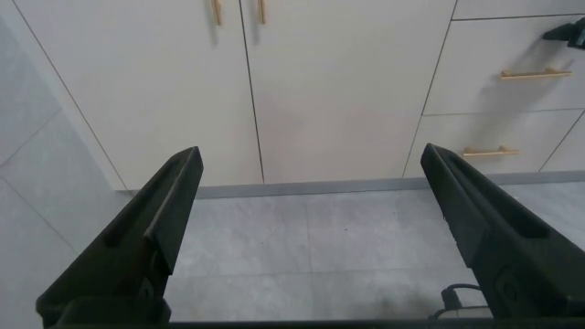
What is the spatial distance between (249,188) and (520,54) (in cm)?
80.3

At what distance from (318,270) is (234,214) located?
0.328 metres

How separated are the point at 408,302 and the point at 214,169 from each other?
623 millimetres

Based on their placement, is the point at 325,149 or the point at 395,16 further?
the point at 325,149

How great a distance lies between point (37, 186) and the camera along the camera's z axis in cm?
61.4

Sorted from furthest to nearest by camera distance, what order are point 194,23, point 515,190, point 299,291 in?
point 515,190 → point 299,291 → point 194,23

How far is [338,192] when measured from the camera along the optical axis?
101.5 cm

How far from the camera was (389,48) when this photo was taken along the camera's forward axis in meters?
0.624

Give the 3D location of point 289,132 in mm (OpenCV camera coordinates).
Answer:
(-4, -93, 770)

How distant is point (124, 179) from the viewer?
85.6 cm

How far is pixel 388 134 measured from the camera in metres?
0.784

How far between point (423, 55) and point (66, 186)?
86.9 centimetres

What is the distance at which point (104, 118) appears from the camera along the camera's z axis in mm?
715

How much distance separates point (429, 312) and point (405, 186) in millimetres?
408

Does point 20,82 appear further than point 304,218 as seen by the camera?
No

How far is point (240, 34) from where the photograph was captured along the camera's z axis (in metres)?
0.594

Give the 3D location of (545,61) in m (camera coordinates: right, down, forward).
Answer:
(0.581, -0.245, 0.664)

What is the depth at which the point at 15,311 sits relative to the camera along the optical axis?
1.822 ft

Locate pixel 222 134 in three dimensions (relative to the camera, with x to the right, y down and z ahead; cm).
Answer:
(-17.6, -8.8, 76.7)

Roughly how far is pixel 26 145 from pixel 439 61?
0.886 metres

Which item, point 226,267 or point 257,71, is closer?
point 257,71

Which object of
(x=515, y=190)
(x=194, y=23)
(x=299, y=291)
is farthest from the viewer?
(x=515, y=190)

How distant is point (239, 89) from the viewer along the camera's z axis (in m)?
0.679
